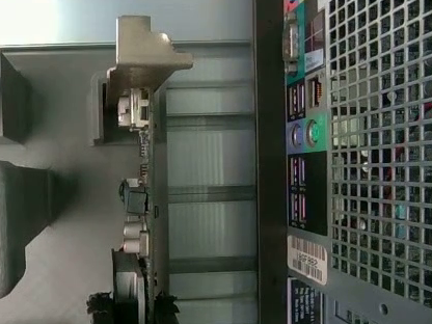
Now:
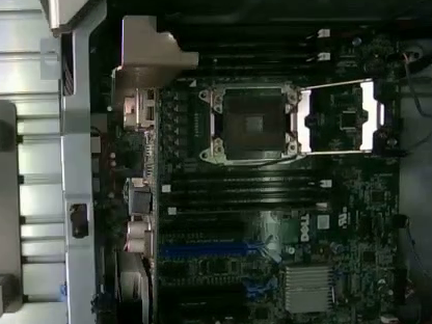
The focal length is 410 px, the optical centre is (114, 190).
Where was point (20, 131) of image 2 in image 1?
[167, 110]
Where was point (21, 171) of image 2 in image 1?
[170, 181]
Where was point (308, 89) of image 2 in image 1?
out of view
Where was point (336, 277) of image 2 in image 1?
out of view
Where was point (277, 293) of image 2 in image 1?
out of view
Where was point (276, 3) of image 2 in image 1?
out of view
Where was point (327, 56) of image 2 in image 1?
out of view
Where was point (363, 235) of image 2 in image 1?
out of view
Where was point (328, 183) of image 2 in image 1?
out of view
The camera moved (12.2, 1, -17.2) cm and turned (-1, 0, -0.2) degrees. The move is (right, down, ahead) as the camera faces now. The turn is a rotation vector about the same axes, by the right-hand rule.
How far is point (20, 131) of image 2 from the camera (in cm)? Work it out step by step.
Same point in image 1: (167, 110)
Lens distortion: small
With the camera's turn undone = (167, 110) rotated by (1, 0, 0.2) degrees = (167, 103)
Disparity in x = 167 − 20 = 147 px
Pixels from centre = 167 − 114 = 53 px
Depth = (focal length × move right − pixels from centre × move ahead) / disparity = (410 × 12.2 − 53 × (-17.2)) / 147 = (5002 − (-911.6)) / 147 = 5913.6 / 147 = 40.2 cm
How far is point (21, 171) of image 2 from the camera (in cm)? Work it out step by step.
Same point in image 1: (170, 181)
Lens distortion: small
With the camera's turn undone = (170, 181) rotated by (1, 0, 0.2) degrees = (170, 174)
Disparity in x = 170 − 21 = 149 px
Pixels from centre = 170 − 114 = 56 px
Depth = (focal length × move right − pixels from centre × move ahead) / disparity = (410 × 12.2 − 56 × (-17.2)) / 149 = (5002 − (-963.2)) / 149 = 5965.2 / 149 = 40.0 cm
